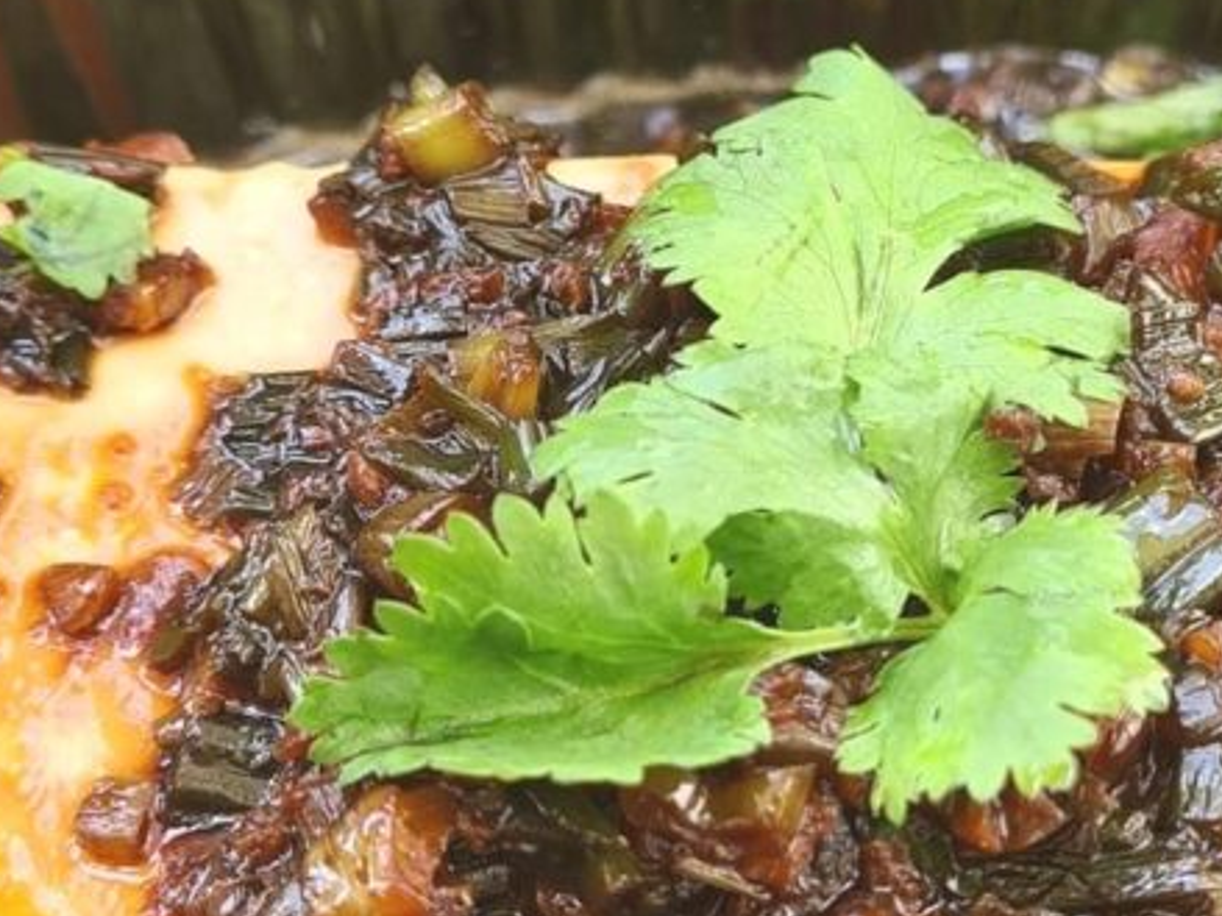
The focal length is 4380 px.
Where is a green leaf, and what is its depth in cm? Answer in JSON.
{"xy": [546, 655], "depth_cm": 24.1}
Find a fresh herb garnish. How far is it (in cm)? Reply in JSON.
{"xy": [789, 494], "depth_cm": 24.3}
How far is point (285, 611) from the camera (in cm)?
25.8
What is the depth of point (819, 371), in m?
0.25
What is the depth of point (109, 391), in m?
0.28
